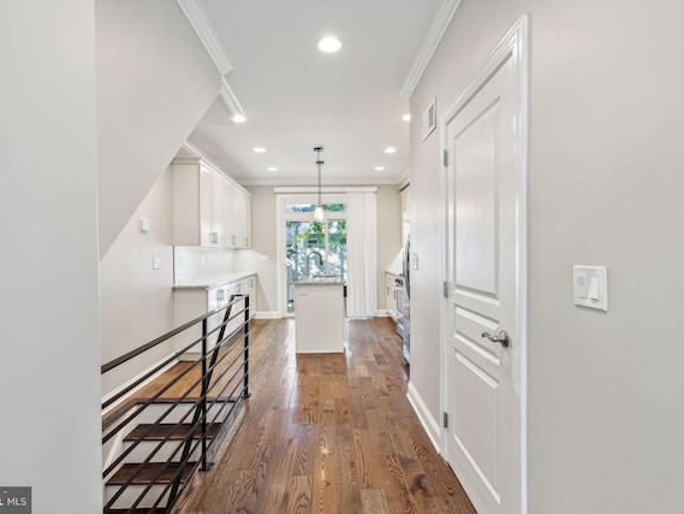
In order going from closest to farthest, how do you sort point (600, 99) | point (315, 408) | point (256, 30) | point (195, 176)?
point (600, 99)
point (256, 30)
point (315, 408)
point (195, 176)

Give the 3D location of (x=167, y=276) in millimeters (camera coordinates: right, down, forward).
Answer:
(-2041, 224, 4064)

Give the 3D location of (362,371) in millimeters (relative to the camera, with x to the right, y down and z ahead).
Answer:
(217, 1237, 3826)

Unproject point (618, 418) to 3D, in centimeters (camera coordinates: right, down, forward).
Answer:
(70, 41, 91)

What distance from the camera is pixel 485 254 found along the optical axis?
1.64 m

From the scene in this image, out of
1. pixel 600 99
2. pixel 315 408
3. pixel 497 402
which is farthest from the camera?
pixel 315 408

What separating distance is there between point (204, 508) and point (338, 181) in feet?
19.1

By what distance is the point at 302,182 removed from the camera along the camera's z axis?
269 inches

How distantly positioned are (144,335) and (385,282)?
455 centimetres

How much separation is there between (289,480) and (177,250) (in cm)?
321

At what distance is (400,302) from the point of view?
16.3 ft

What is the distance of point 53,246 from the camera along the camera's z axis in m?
0.63

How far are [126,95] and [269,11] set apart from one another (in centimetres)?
109

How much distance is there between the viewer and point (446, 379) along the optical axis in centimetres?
216

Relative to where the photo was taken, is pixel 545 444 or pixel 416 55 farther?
pixel 416 55

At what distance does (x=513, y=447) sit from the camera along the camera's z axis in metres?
1.37

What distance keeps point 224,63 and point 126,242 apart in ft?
6.00

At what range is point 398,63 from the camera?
8.95ft

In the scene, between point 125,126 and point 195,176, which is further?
point 195,176

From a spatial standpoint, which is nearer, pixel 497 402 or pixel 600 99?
pixel 600 99

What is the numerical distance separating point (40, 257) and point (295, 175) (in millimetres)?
6068

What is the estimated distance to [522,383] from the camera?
1315 millimetres

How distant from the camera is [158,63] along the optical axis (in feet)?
5.74
